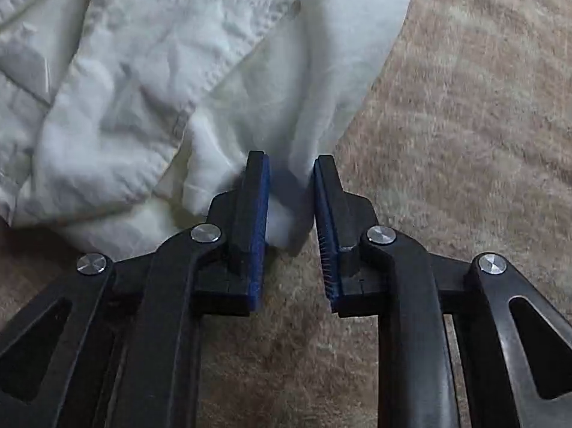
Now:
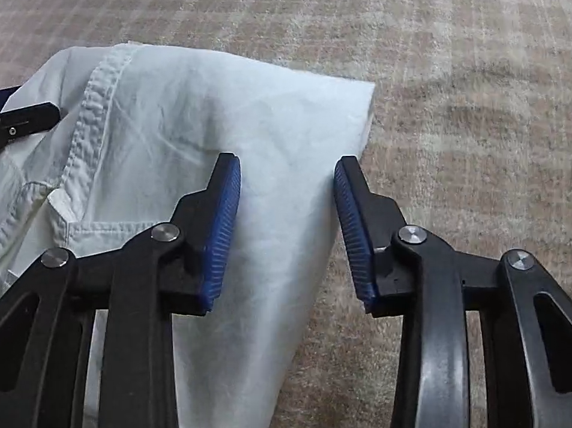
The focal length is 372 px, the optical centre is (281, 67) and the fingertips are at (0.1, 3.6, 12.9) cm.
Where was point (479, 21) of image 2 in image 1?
out of view
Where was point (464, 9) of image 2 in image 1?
out of view
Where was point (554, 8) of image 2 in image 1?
out of view
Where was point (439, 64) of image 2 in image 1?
out of view
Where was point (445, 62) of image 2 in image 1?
out of view
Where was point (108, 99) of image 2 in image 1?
out of view
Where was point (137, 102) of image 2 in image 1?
out of view
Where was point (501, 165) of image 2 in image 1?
[514, 50]
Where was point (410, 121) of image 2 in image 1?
out of view
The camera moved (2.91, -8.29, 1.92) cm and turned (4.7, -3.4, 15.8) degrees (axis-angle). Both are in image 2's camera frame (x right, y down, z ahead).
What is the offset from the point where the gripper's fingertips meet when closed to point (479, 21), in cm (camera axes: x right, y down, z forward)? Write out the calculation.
In image 1: out of view, so can't triangulate
Depth by eye: about 21.8 cm
Right of the camera: about 12.9 cm
Down from the camera: about -3.0 cm
Offset = (right, down, depth) - fingertips = (12.9, -3.0, 21.8) - (0.1, 3.6, 12.9) = (12.8, -6.6, 8.9) cm
If I closed now, would that point be between the fingertips? no
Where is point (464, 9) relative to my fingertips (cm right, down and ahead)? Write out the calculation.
In image 1: out of view, so can't triangulate
Depth by eye: about 22.7 cm
Right of the camera: about 12.3 cm
Down from the camera: about -3.9 cm
Offset = (right, down, depth) - fingertips = (12.3, -3.9, 22.7) - (0.1, 3.6, 12.9) = (12.2, -7.5, 9.8) cm
If I closed now, would that point be between the fingertips? no
